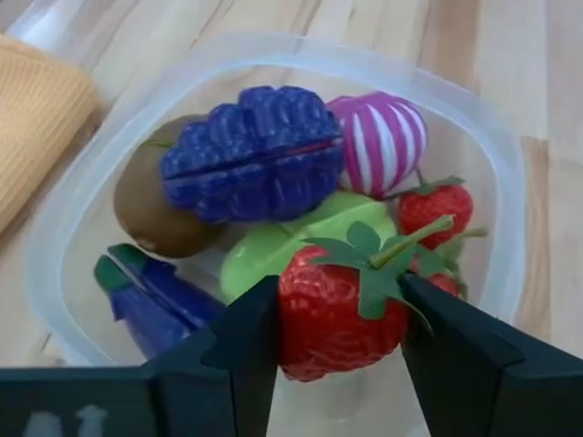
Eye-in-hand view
Tell me the distance from the camera to the surface at column 555, row 124. I need it in inches. Answer: 8.7 in
How far is the surface at column 194, row 86 from the surface at column 556, row 88? I need it in inches. Answer: 8.8 in
Is the distance from the camera to the surface at column 439, row 413 smaller than the distance from the camera to the surface at column 37, row 158? (Y/N) Answer: Y
How far is the surface at column 194, row 86 from where the picture was taken? I need it in inches. Answer: 9.9 in
What depth does the camera see the surface at column 566, row 118 at? I need it in inches. Answer: 8.8 in
Checking: how far is the surface at column 539, row 117 from my camera right now? I need it in inches. Answer: 8.8 in
Could you tell me how far apart the surface at column 539, row 117 and the surface at column 566, row 118 really are? I need it in inches. Answer: 0.6 in
